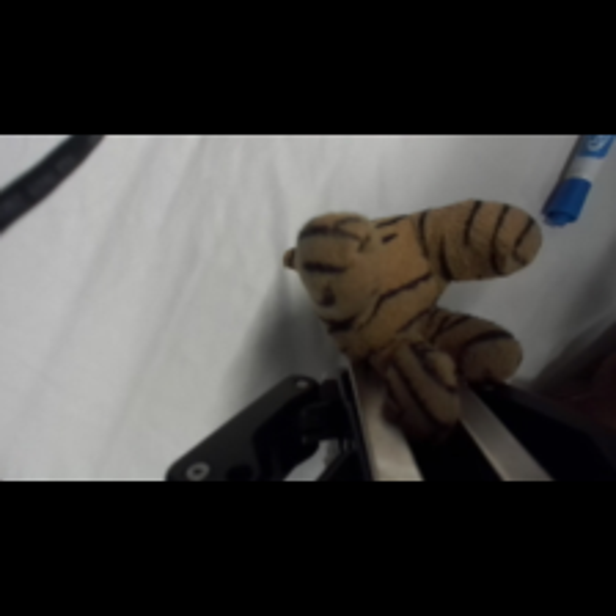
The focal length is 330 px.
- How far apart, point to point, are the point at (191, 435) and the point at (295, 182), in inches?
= 7.9
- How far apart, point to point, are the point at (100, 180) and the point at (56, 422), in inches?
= 7.1
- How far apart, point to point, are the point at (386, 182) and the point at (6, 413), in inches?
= 12.8
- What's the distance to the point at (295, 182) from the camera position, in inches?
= 9.2
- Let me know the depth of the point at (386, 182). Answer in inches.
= 9.2
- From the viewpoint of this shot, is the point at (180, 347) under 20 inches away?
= yep
